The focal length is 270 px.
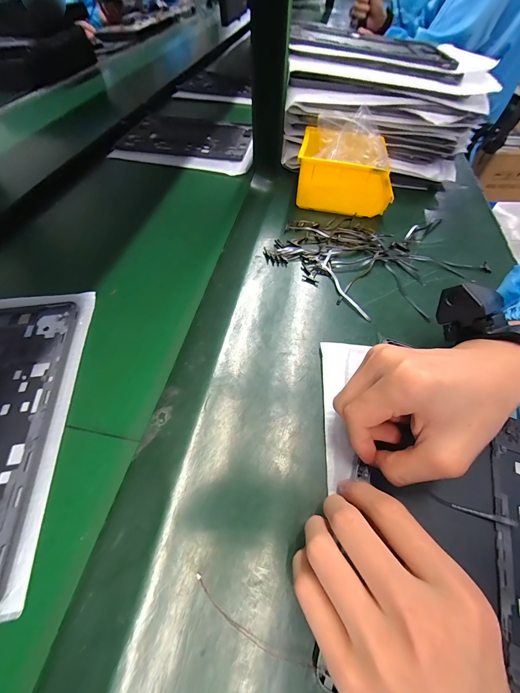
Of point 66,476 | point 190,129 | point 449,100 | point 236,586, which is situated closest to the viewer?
point 236,586

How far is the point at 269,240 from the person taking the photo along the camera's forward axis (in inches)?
14.66

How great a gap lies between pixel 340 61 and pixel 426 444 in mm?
486

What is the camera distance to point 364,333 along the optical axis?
294 millimetres

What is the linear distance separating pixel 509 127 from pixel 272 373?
151.0cm

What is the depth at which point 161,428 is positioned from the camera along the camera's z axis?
0.226m

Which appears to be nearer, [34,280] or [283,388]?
[283,388]

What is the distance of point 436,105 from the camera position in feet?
1.248

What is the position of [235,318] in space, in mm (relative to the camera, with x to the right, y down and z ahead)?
(-27, -30, 296)

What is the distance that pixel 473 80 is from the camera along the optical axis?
38.0cm

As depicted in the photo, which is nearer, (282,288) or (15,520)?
(15,520)

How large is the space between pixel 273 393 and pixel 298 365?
0.132ft

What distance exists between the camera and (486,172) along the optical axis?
1215 mm

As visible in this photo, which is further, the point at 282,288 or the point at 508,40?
the point at 508,40

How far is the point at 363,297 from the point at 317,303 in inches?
2.26

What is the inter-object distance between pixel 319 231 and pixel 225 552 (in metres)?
0.376

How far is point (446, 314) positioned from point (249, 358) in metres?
0.178

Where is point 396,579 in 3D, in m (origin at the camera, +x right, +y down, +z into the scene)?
(0.066, 0.112, 0.131)

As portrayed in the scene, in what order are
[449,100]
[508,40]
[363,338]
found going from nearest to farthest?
1. [363,338]
2. [449,100]
3. [508,40]

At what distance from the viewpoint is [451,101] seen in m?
0.375

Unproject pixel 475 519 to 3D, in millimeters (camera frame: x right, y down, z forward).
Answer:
(159, 128, 202)

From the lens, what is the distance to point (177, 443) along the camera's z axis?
0.728 feet

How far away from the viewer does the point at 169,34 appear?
120.4 centimetres
